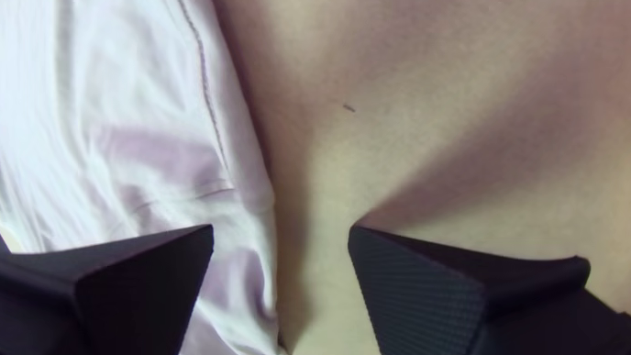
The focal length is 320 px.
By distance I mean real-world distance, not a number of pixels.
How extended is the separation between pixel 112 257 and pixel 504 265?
8.7 centimetres

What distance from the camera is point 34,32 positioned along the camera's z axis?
12.6cm

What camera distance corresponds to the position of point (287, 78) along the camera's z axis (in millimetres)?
97

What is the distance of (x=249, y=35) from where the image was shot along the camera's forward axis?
9.4cm

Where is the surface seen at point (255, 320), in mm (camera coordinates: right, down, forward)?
(-31, 78, 157)

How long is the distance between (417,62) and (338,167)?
0.043 m

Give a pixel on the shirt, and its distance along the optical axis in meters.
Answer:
(91, 80), 0.124 meters

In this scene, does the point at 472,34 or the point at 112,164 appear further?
the point at 112,164

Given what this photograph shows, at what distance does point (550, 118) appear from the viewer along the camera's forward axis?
0.076 meters

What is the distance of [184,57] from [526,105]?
0.380 feet

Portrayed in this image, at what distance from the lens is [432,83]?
8.4 centimetres

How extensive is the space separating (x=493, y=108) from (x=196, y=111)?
0.102 m

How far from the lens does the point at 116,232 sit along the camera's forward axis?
0.173 metres

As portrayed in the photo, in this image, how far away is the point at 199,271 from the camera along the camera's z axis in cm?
10.5

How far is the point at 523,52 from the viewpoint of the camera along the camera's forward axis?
0.232ft

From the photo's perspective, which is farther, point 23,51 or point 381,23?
point 23,51

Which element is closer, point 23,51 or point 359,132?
point 359,132

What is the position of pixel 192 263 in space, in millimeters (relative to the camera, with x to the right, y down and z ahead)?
(-41, 30, 99)
